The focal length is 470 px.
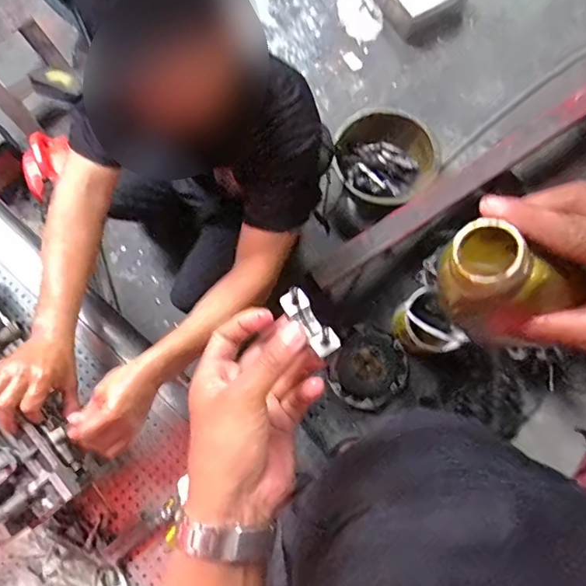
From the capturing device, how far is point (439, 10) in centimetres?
164.7

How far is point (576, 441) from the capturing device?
4.579ft

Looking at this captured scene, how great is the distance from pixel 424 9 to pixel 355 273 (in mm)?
994

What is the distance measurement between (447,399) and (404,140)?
0.840 m

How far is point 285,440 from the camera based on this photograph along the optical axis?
34.6 cm

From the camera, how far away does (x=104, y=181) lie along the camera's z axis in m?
0.781

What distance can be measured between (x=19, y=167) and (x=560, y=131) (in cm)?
172.0

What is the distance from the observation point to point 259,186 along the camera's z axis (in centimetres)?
91.0

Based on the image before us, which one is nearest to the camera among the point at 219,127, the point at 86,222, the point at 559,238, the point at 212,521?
the point at 559,238

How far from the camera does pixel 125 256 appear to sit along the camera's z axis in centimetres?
158.4

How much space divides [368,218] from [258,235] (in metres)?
0.868

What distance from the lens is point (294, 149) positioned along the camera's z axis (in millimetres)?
847

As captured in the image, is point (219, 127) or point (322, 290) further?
point (322, 290)

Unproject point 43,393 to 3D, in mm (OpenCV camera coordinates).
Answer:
(-343, 139, 644)

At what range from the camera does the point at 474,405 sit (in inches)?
57.67

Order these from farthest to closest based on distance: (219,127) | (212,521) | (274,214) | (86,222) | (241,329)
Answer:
(274,214) > (219,127) > (86,222) > (241,329) > (212,521)

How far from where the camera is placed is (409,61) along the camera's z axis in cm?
169.3

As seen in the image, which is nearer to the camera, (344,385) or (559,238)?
(559,238)

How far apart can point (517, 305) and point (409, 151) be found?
1.376 metres

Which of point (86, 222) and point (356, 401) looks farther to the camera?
point (356, 401)

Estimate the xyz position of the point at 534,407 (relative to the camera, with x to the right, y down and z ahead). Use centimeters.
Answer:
(72.2, 34.3, 142.0)

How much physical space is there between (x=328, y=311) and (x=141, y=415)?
837 mm

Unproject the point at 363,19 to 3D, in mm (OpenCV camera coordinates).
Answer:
(257, -997, 1715)
